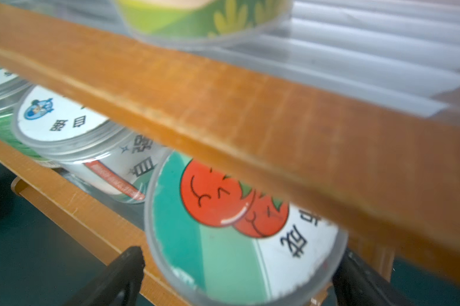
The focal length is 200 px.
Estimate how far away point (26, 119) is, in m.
0.114
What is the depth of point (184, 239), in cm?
6.9
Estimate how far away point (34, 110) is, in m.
0.118
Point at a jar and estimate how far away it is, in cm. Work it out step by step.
Location: (247, 255)
Edge pixels: (145, 210), (320, 289)
Apparent size = √((320 - 145)² + (289 - 210)²) = 192 px
Real size ≈ 6.5 cm
Distance = focal length · real size / apparent size = 200 · 6.5 / 192 = 6.8 cm
